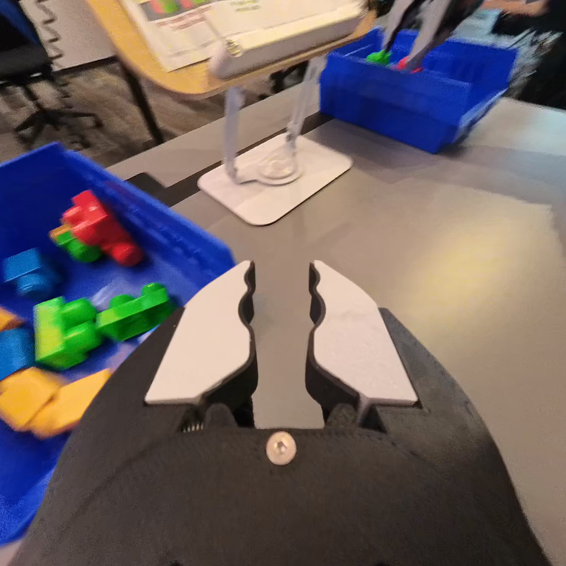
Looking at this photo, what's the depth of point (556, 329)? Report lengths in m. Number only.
0.239
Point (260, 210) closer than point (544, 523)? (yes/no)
No.
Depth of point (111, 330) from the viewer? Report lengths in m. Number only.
0.229
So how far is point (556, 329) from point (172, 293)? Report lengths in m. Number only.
0.408
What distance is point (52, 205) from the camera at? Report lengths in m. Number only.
0.294
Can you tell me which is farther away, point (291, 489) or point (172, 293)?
point (172, 293)
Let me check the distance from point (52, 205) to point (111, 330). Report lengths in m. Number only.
0.197
